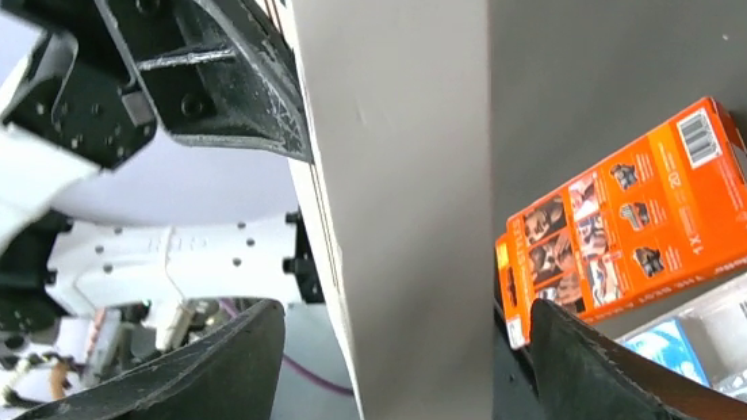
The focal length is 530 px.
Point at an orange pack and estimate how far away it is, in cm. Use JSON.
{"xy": [670, 213], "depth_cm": 31.4}
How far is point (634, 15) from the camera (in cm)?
40.8
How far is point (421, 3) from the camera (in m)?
0.09
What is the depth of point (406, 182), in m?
0.11
